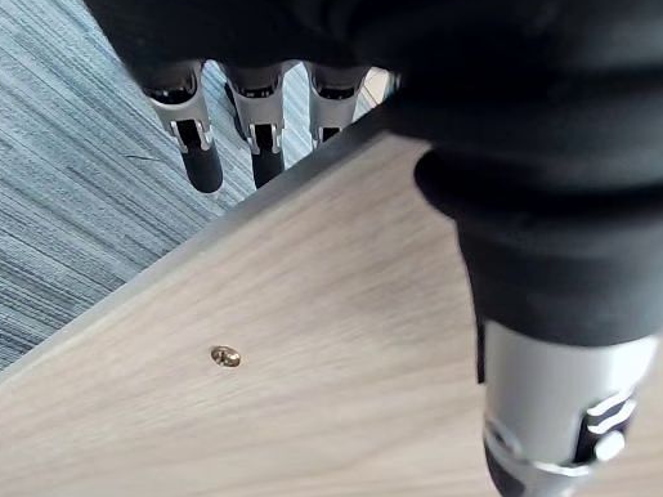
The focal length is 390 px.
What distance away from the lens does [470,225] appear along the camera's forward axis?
0.058 metres

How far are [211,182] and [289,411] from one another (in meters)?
0.113

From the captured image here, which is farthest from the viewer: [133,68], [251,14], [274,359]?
[274,359]

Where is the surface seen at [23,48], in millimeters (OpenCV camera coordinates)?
(-634, -412, 790)

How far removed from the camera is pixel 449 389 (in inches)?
5.00

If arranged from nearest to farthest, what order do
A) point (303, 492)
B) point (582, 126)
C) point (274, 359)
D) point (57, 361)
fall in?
point (582, 126) < point (274, 359) < point (57, 361) < point (303, 492)

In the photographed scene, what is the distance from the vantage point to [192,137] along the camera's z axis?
0.504 ft

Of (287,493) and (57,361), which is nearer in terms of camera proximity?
(57,361)

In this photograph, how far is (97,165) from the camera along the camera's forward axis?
2.667 feet

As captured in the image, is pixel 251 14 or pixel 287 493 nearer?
pixel 251 14

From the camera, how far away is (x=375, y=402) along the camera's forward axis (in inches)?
5.48

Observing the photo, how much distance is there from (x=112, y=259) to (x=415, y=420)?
765mm

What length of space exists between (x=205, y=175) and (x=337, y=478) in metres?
0.155

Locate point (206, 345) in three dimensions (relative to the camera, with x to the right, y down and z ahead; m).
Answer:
(-0.045, 0.035, 0.138)

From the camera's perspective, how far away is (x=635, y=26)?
46mm

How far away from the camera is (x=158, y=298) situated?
5.04 inches

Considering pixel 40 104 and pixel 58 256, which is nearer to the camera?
pixel 58 256

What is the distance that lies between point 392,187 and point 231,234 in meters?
0.048

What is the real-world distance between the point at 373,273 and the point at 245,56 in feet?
0.204

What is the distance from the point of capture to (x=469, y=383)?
4.84 inches

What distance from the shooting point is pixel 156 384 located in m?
0.157

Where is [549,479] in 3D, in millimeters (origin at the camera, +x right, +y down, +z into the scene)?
(33, 35, 60)

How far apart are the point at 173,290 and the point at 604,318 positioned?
0.113 metres
